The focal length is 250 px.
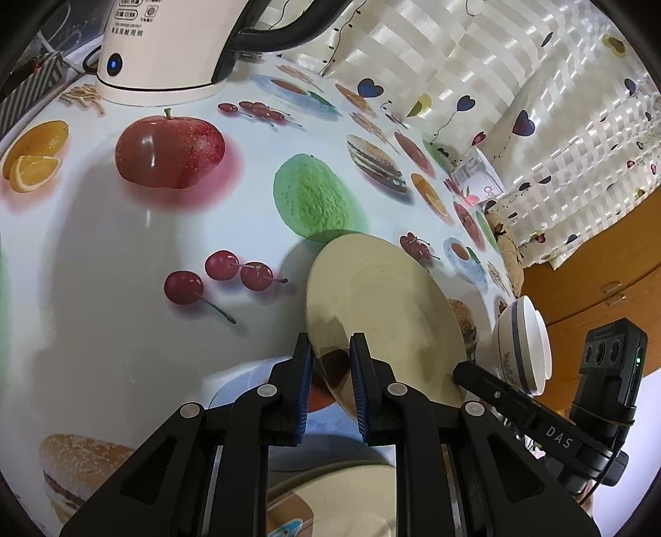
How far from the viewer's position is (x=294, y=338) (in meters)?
0.137

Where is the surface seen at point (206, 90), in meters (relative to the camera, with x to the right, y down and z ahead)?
(-0.107, -0.164, 0.159)

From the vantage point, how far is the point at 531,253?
0.792 m

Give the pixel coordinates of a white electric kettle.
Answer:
(165, 50)

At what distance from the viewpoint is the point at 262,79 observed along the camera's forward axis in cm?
22.9

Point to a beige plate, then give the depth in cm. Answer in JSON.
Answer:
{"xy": [384, 306], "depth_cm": 17.6}

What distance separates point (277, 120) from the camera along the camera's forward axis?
20.7 centimetres

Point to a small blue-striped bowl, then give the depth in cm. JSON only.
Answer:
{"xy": [525, 342], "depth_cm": 17.2}

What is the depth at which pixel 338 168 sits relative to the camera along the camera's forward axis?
226mm

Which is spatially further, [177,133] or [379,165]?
[379,165]

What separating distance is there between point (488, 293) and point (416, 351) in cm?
23.9

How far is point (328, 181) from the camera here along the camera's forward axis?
8.19 inches

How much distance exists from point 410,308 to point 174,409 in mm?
171

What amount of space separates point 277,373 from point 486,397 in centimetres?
14.3

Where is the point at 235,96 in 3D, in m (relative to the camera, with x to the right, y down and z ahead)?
(-0.091, -0.178, 0.190)

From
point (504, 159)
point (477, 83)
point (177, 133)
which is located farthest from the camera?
point (504, 159)

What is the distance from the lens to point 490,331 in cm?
28.8

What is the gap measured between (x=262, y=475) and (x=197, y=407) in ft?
0.110

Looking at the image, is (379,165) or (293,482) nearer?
(293,482)

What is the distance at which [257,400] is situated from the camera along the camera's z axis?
73 millimetres
